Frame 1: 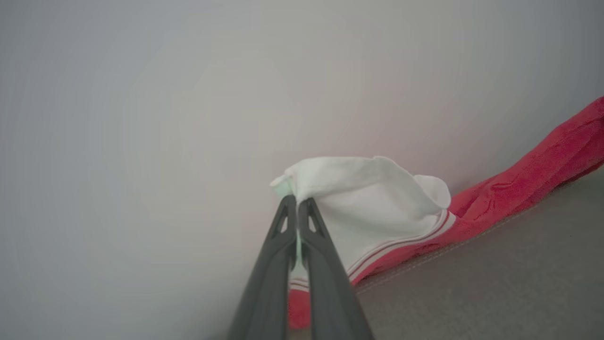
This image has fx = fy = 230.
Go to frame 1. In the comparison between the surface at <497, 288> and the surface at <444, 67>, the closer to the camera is the surface at <497, 288>.
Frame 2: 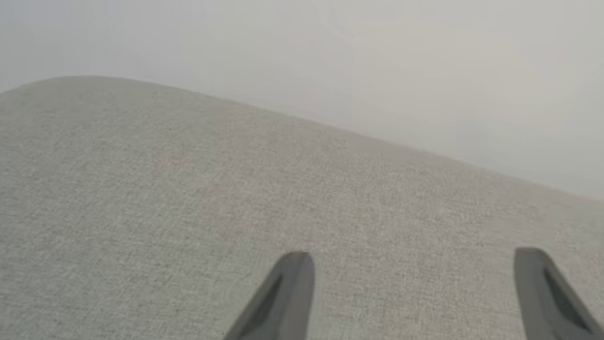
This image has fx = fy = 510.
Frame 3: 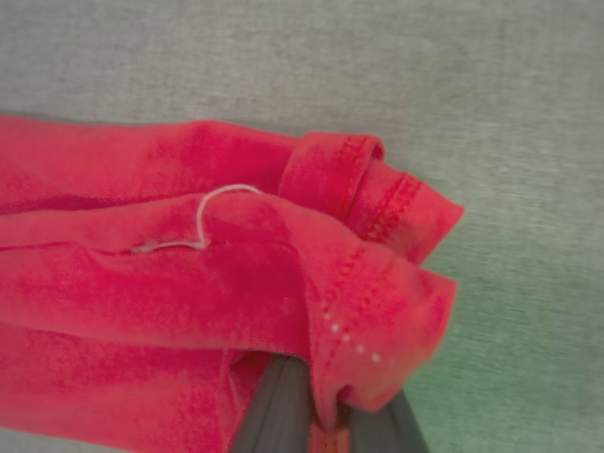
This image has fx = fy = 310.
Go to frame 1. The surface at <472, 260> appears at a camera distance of 21.4 cm.
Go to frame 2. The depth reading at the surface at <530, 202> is 34.1 cm.
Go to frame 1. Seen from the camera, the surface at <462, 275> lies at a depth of 20.4 cm.
